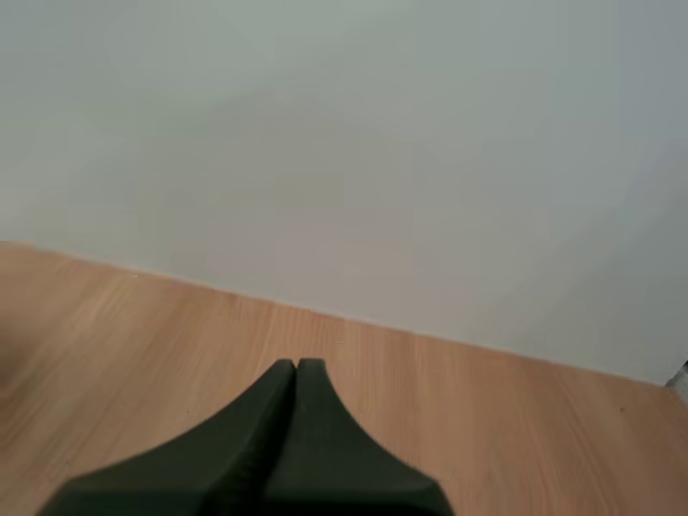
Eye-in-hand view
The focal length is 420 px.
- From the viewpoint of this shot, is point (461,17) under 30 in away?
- Yes.
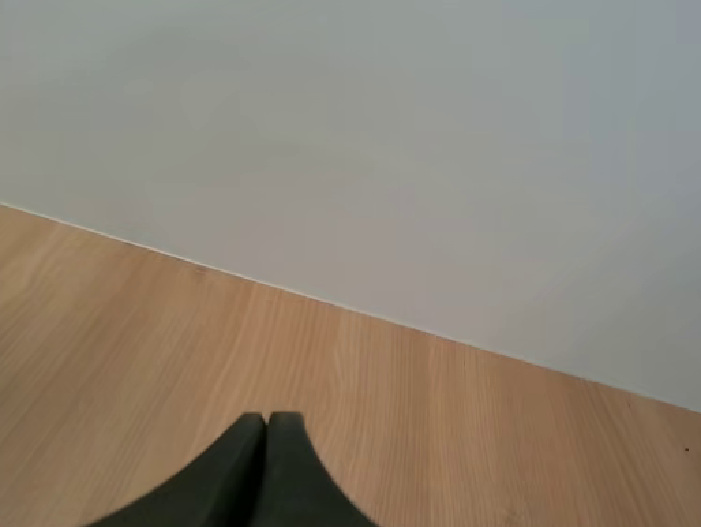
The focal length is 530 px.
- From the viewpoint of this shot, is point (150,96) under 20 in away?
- Yes.
